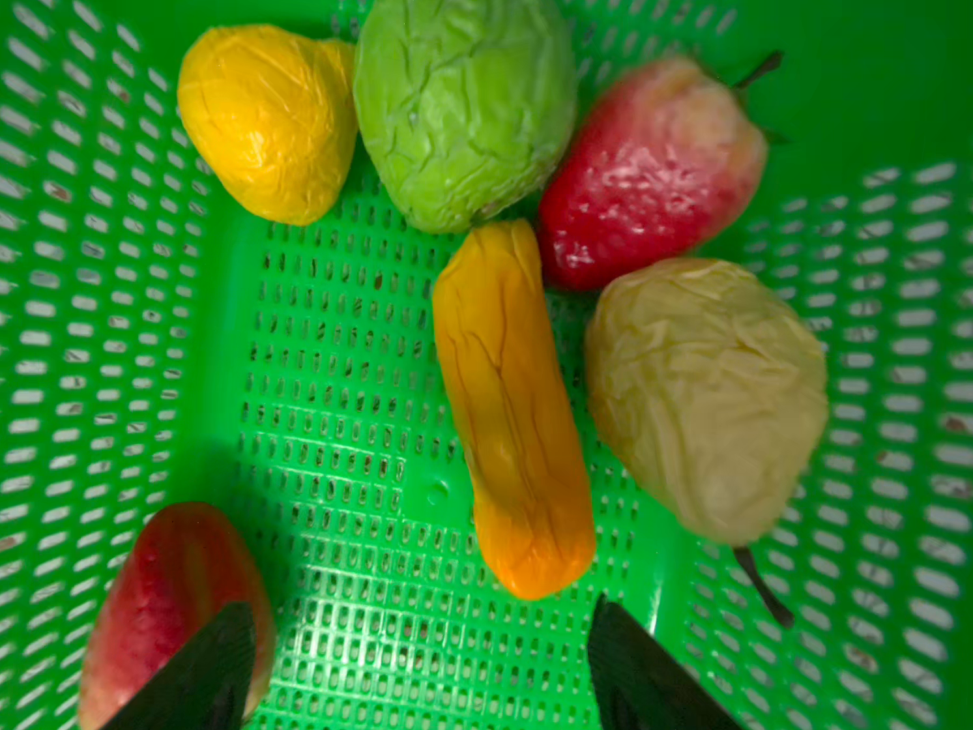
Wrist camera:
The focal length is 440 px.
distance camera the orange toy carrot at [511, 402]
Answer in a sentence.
It's roughly 13.9 cm from the lens.
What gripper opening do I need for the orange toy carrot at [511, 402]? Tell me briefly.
3.8 cm wide.
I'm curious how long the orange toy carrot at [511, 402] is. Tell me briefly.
Looks like 11.5 cm.
